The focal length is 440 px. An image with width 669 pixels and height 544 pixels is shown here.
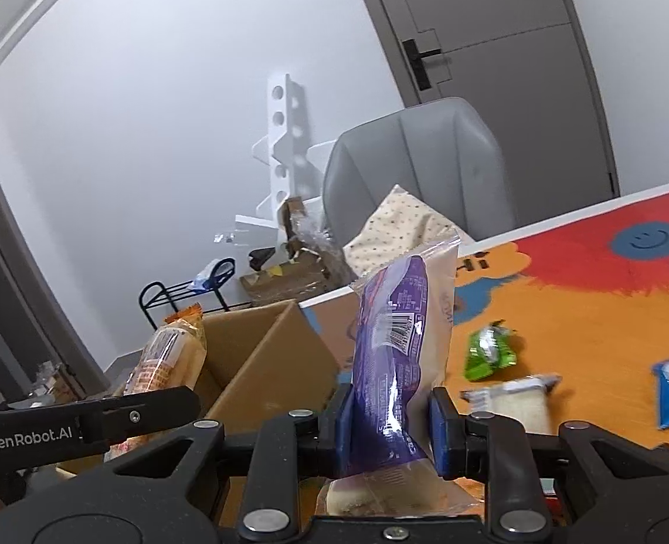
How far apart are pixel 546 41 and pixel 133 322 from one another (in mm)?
2787

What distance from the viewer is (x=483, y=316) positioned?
1.341ft

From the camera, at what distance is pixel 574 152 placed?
5.804 feet

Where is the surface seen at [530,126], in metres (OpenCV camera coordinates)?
(0.869, -0.672, 1.766)

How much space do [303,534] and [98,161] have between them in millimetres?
2599

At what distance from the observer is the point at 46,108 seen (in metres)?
2.073

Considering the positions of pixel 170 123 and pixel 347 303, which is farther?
pixel 170 123

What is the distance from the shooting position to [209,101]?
76.86 inches

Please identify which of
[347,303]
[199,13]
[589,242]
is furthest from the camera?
[199,13]

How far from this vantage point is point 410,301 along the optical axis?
136mm

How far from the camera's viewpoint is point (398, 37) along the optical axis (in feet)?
5.600

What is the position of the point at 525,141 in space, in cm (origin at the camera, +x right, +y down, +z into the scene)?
(84.9, -60.7, 179.8)

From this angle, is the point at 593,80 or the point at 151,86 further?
the point at 151,86

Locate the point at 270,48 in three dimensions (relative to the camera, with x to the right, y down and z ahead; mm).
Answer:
(-322, -1016, 1810)

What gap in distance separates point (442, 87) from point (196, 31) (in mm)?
1200

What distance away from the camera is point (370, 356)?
0.133 m

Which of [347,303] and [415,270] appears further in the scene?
[347,303]

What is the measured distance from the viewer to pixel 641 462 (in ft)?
0.209

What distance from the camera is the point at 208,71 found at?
1.889 metres

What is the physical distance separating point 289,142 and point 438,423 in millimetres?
1902

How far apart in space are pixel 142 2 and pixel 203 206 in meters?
1.153

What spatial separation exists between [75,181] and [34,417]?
8.724 feet

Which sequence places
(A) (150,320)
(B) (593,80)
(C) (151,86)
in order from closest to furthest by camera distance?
(B) (593,80) < (C) (151,86) < (A) (150,320)
